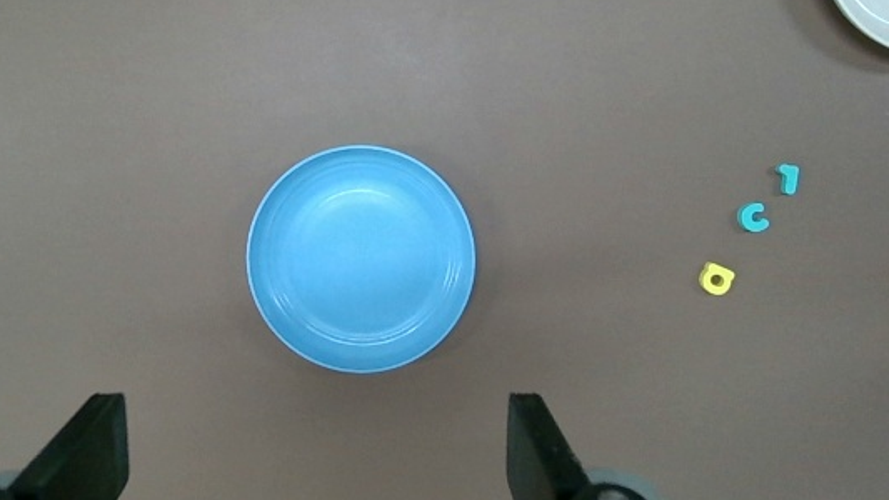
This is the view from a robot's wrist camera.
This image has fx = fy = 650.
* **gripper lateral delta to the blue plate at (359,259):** 9 millimetres to the right
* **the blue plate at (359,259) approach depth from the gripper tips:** 405 millimetres
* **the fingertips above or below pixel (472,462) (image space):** above
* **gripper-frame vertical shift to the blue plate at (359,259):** 59 millimetres down
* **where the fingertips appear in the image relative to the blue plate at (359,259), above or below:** below
